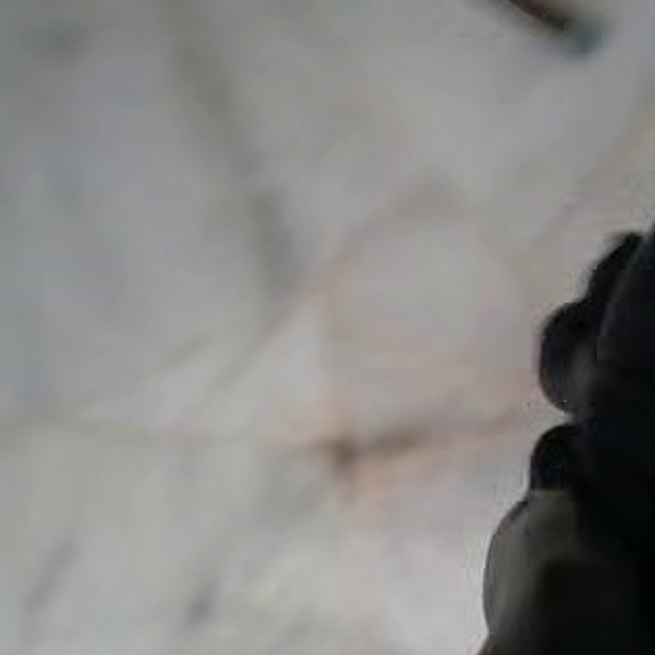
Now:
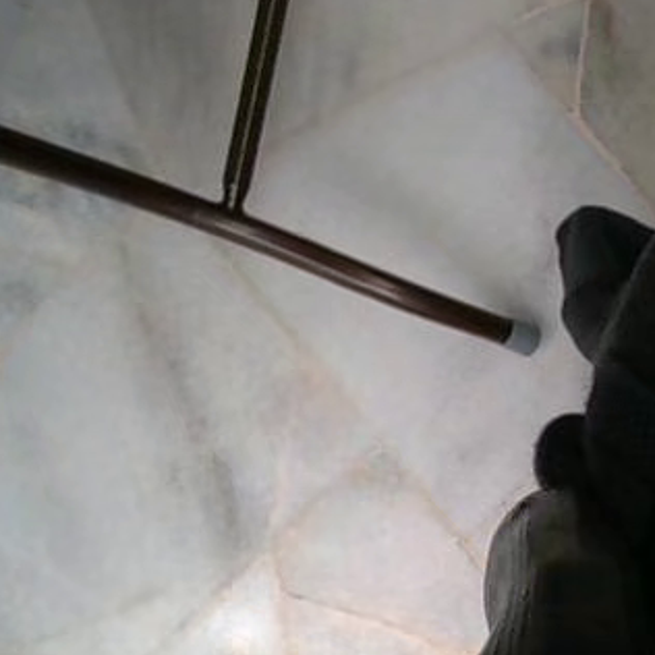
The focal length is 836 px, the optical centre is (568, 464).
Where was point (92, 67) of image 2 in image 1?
out of view
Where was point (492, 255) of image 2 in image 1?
out of view
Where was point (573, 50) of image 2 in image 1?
out of view
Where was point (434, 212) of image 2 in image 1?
out of view
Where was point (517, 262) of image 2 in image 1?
out of view
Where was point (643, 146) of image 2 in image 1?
out of view
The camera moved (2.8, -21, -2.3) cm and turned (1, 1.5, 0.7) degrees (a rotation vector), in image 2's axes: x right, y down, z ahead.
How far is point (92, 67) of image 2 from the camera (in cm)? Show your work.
Same point in image 1: out of view, so can't triangulate
Depth by eye ≈ 72.1 cm
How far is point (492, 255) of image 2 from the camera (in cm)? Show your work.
Same point in image 1: out of view, so can't triangulate
Depth by eye ≈ 65.8 cm
